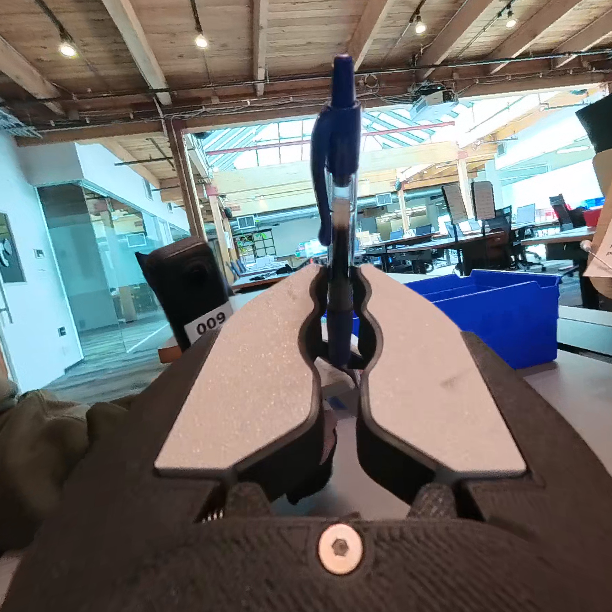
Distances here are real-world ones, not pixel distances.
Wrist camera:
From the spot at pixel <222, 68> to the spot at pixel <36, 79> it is 2.01 m.
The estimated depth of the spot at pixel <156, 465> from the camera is 0.07 m.
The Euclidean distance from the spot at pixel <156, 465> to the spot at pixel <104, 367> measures 5.17 m.
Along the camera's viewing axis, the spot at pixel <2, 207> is 4.41 m out.
